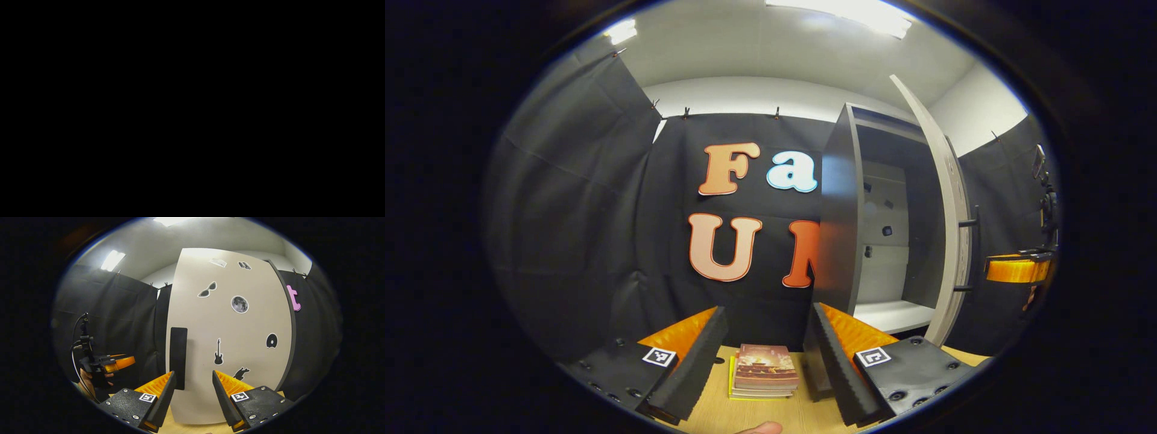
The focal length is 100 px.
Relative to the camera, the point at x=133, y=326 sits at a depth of 80 cm.
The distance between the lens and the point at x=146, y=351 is 73 cm.
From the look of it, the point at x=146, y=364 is 72 cm from the camera.
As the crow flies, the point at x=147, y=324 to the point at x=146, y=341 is 16 cm.
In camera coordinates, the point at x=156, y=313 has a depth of 76 cm.
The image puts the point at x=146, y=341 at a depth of 74 cm.
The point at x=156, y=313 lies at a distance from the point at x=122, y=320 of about 44 cm.
